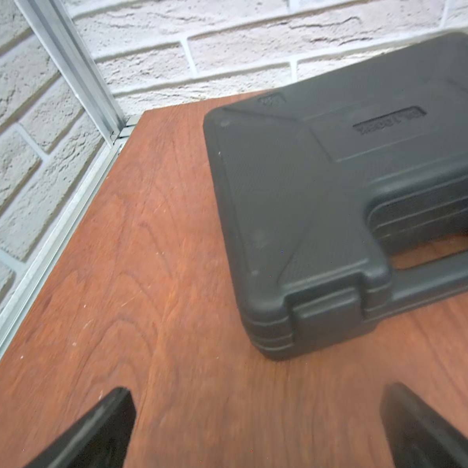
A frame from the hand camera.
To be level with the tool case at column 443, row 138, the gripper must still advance 9.4 centimeters.
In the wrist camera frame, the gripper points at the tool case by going up.
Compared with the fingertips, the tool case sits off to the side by 10.2 centimeters to the right.
